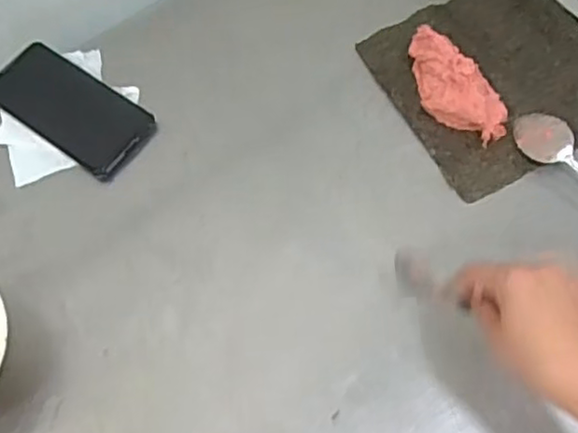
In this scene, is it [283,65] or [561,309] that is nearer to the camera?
[561,309]

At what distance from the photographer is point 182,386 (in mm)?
523

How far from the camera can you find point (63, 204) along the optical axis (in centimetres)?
60.3

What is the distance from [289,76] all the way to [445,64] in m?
0.151

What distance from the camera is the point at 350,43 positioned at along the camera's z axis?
25.27 inches

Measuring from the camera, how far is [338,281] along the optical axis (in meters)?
0.541

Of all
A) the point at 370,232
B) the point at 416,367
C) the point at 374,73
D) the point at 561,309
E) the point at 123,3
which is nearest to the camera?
the point at 561,309

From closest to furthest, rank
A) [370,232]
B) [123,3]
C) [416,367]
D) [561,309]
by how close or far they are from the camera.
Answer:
[561,309] < [416,367] < [370,232] < [123,3]

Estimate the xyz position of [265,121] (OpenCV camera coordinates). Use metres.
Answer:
(-0.022, -0.089, 0.622)

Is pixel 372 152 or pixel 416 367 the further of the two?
pixel 372 152

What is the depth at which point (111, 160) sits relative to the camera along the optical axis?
61.6 cm

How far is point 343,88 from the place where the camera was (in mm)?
625

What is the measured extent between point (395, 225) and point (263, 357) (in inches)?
6.02

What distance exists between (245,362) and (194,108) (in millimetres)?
246

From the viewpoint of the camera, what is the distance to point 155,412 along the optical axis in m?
0.516

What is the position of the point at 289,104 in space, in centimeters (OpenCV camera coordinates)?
(0.1, -10.5, 62.6)

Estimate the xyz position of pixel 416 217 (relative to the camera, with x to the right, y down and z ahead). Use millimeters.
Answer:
(107, 1, 557)

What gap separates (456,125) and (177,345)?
0.301 metres

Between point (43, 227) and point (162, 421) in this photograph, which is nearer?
point (162, 421)

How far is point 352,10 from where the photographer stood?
2.162ft

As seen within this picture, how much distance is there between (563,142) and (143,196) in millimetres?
366

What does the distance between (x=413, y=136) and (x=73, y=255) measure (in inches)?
12.35

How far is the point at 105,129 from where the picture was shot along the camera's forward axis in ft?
2.051
